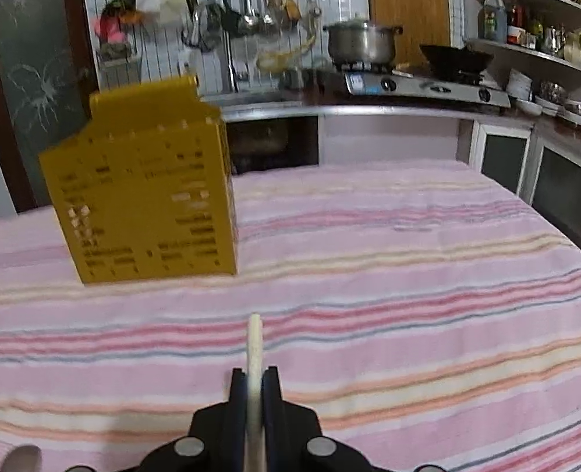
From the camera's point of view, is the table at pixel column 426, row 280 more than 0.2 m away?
yes

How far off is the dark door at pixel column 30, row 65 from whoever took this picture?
1.193 m

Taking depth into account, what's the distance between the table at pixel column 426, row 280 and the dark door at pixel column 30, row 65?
1.785 m

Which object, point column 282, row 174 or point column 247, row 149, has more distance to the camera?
point column 247, row 149

